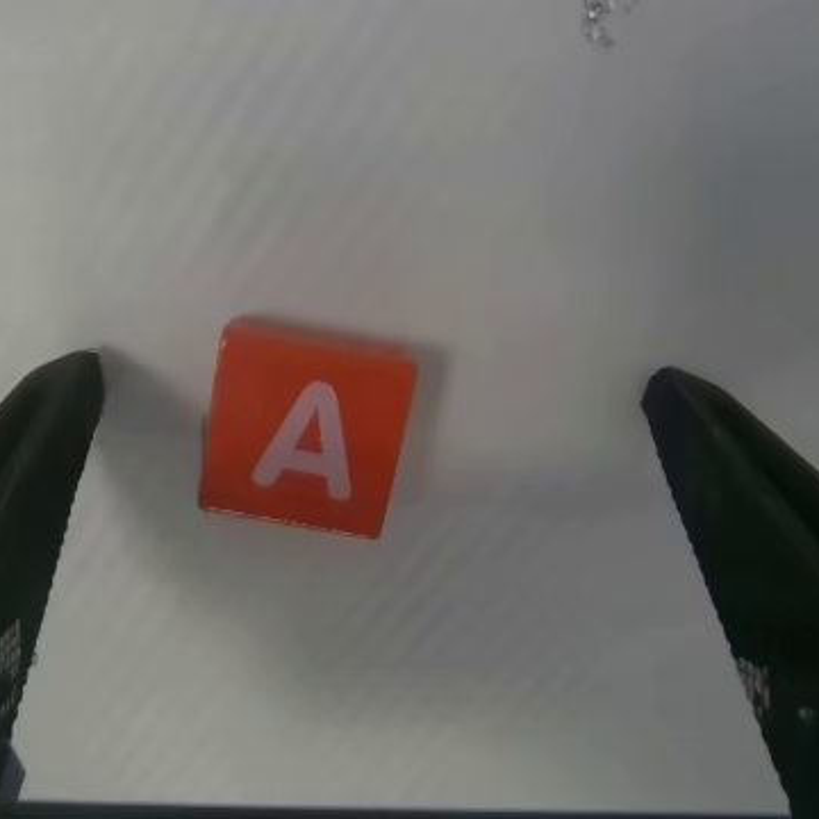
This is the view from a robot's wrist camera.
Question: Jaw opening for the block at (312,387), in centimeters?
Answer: 3.0 cm

